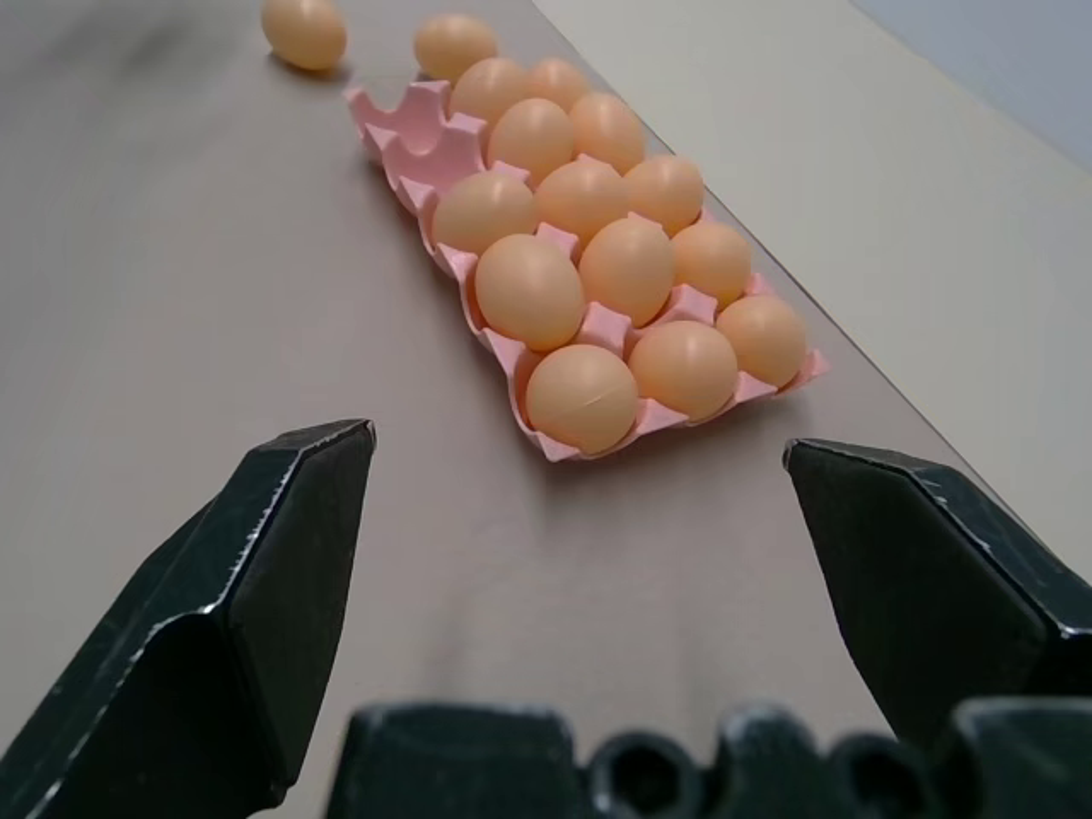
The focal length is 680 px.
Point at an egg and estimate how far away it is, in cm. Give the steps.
Location: (582, 391)
Endpoints: (533, 371), (633, 421)
Span in pixels = √((633 - 533)² + (421 - 371)²) = 112 px
Real span ≈ 3.9 cm
Depth = focal length · real span / span in pixels = 680 · 3.9 / 112 = 23.7 cm
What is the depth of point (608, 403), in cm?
22.8
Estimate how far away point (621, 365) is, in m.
0.237
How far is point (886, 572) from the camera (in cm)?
7.7
